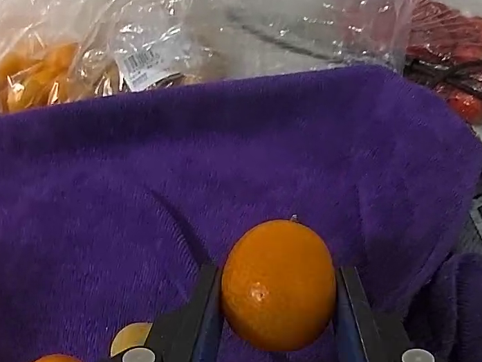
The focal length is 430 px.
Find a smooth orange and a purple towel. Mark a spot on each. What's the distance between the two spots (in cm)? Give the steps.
Smooth orange: at (279, 272), depth: about 10.4 cm
Purple towel: at (84, 216), depth: about 20.6 cm
Difference across the image: about 10.2 cm
Depth difference = 20.6 - 10.4 = 10.2 cm
Distance = sqrt(difference across the image^2 + depth difference^2) = sqrt(10.2^2 + 10.2^2) = 14.4 cm
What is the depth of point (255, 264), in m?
0.106
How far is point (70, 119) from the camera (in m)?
0.230
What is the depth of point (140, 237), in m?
0.192
